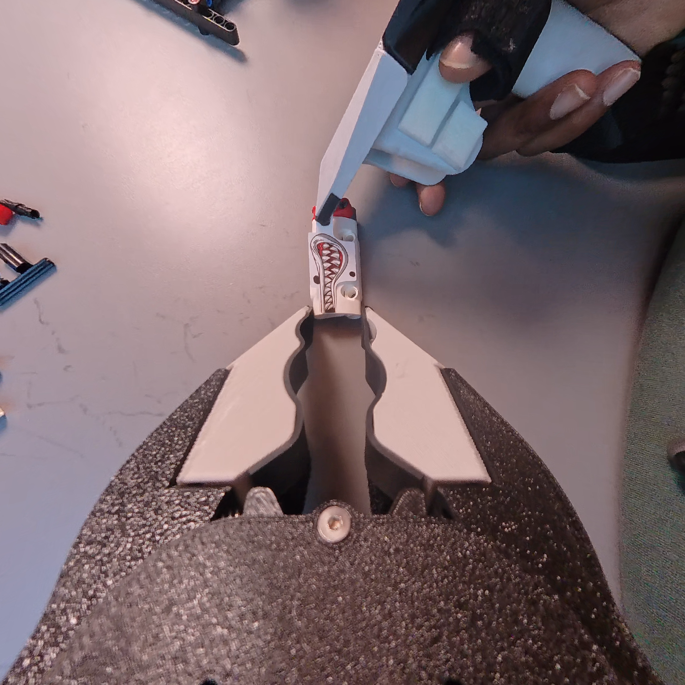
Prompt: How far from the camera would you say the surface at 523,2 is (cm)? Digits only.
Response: 9.3

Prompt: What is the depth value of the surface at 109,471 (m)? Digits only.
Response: 0.128

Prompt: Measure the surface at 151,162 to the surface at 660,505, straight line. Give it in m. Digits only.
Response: 0.334

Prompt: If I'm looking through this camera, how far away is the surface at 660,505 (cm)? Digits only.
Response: 15.0

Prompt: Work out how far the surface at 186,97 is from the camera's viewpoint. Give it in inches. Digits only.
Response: 7.0

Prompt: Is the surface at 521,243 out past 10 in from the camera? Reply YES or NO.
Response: NO.

